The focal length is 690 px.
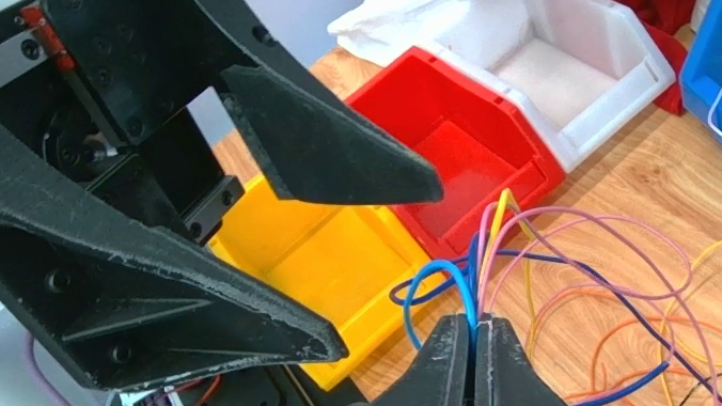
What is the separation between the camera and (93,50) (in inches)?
8.92

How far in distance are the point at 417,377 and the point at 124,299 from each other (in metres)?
0.132

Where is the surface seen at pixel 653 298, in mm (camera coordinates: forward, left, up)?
(447, -201, -65)

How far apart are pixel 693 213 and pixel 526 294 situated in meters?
0.136

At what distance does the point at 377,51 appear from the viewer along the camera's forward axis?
29.19 inches

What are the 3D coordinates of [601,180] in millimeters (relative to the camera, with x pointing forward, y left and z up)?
(527, -191, 19)

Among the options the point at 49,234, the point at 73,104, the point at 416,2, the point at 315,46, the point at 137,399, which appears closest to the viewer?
the point at 49,234

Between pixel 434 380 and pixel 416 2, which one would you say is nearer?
pixel 434 380

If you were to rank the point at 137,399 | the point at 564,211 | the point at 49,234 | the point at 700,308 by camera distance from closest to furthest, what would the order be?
the point at 49,234 → the point at 700,308 → the point at 564,211 → the point at 137,399

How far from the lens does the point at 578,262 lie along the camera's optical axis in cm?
48.9

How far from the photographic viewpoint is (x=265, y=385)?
55.0 centimetres

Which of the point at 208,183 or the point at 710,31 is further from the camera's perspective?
the point at 710,31

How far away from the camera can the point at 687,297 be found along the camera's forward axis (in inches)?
17.14

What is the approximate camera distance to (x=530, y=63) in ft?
2.101

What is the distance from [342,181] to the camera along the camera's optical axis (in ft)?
0.842

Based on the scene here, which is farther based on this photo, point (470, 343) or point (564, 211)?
point (564, 211)

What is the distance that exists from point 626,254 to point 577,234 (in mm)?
43

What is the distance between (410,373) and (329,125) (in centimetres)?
14.9

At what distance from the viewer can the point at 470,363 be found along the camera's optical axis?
113mm

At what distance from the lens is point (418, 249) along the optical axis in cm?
50.1

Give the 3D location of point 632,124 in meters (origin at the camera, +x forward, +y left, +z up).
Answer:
(0.546, -0.224, 0.065)

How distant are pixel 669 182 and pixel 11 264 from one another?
0.444 m

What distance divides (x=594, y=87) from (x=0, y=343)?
0.638 meters
